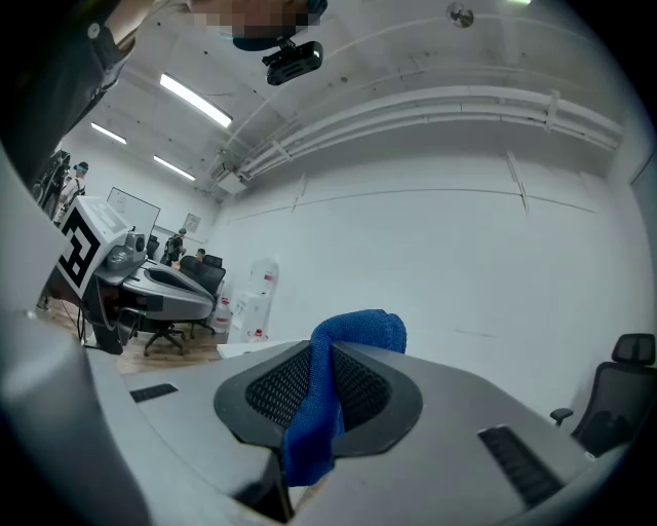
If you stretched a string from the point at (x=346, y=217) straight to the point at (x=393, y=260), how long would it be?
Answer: 67 centimeters.
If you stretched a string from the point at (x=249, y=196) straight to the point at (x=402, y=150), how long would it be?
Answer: 324 centimeters.
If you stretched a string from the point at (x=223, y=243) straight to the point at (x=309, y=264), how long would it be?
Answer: 289 centimeters.
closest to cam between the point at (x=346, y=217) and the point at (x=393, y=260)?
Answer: The point at (x=393, y=260).
